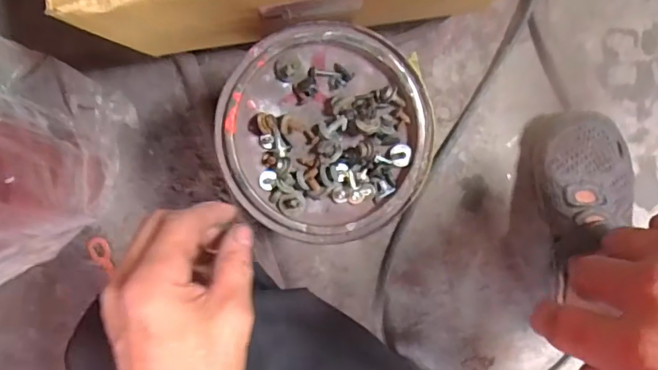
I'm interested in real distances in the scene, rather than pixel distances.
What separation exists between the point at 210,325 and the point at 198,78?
335 mm

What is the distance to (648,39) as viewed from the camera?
0.594 m

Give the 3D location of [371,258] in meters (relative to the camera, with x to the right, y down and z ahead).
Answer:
(0.049, 0.085, 0.582)

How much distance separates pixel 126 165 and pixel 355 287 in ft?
0.957

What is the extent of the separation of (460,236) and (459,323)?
10.5cm

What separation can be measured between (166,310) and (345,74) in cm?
21.6

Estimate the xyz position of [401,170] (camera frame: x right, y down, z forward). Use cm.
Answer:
(5.7, -1.2, 39.3)

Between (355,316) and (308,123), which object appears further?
(355,316)

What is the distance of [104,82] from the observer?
0.534 m

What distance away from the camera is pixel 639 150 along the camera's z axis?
1.961 ft

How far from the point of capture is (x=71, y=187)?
38.4cm

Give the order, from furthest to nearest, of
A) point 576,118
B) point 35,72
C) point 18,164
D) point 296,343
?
point 576,118 > point 35,72 > point 296,343 > point 18,164

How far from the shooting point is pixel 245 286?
295 millimetres

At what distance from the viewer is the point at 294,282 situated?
0.574 meters

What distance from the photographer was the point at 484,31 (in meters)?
0.574

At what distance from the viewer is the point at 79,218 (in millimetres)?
397

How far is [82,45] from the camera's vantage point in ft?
1.748

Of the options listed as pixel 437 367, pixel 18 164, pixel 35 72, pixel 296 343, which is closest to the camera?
pixel 18 164

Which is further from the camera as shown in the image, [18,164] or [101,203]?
[101,203]

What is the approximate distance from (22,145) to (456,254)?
1.488ft

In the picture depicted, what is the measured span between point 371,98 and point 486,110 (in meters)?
0.246

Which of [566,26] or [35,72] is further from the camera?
[566,26]

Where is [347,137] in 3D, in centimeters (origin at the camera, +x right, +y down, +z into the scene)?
(1.5, -3.8, 39.2)
